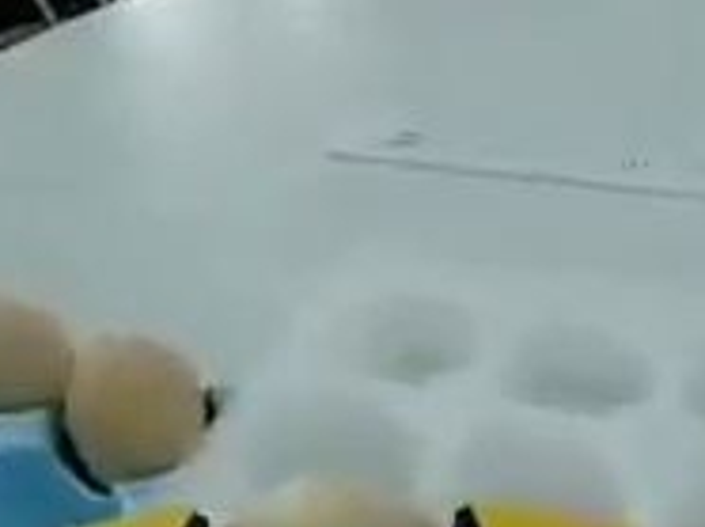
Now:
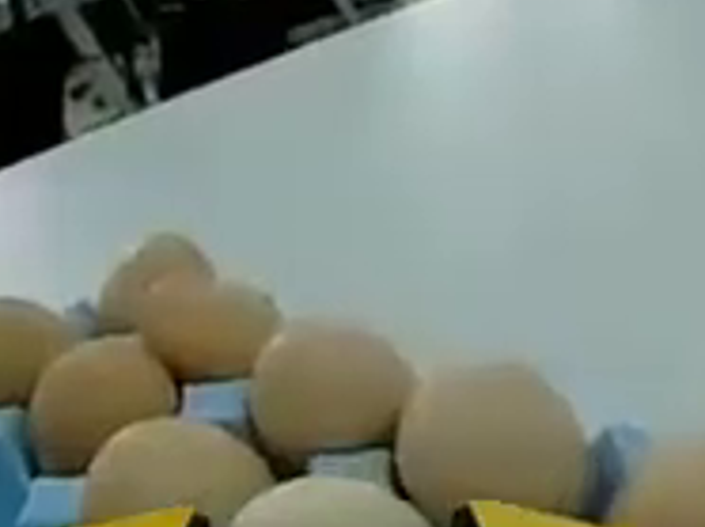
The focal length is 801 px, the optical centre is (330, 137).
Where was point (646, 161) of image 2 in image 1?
[224, 151]
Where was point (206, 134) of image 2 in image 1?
out of view
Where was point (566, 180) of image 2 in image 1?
[155, 170]
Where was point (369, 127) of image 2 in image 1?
[14, 133]
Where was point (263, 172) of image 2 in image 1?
out of view
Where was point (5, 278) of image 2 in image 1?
out of view
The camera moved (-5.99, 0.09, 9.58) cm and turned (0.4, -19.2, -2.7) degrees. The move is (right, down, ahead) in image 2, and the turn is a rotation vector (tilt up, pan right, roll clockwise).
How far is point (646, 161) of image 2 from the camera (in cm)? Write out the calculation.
In image 1: (224, 151)
Lens distortion: too large to triangulate
Depth ≈ 37.4 cm
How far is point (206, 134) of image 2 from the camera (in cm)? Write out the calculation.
In image 1: out of view, so can't triangulate
Depth ≈ 54.0 cm
